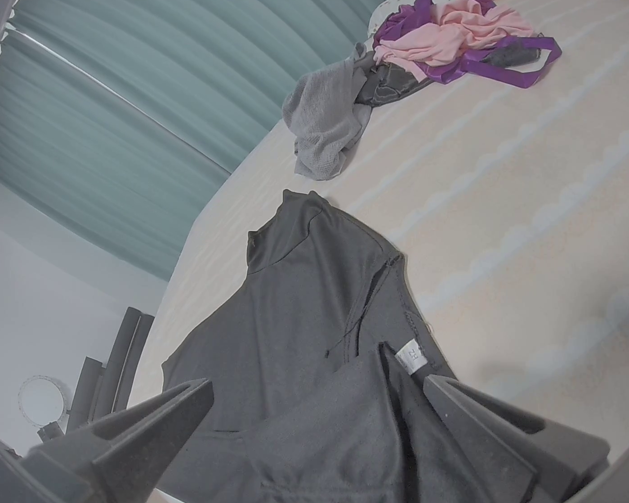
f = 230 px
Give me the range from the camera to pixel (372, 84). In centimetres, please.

37.3

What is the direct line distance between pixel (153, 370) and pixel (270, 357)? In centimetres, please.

63.8

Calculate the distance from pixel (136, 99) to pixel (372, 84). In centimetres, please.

176.1

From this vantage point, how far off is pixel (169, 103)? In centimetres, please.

128.5

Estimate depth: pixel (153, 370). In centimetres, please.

59.1

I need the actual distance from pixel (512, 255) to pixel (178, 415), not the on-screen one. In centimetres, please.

20.0

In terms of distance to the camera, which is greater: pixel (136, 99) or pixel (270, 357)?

pixel (136, 99)

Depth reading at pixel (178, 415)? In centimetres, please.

6.1

